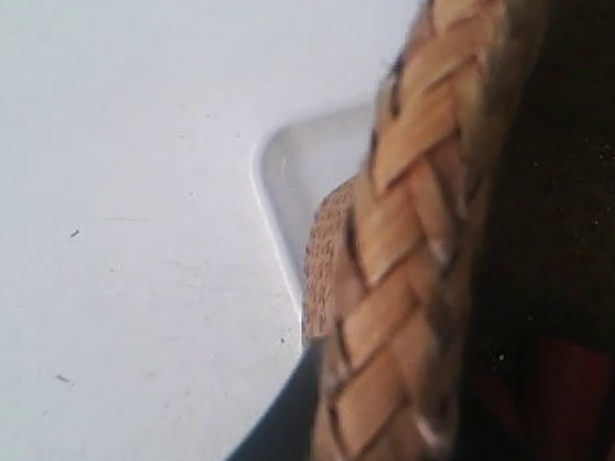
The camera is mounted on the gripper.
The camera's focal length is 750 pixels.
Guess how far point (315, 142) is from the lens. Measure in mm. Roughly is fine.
394
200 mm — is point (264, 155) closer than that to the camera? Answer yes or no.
no
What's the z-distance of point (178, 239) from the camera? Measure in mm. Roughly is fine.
370
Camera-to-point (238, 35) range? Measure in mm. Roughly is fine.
408
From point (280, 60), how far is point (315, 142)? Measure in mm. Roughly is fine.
52
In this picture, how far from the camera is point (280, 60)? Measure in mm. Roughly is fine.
407
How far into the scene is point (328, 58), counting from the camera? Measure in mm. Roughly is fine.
412
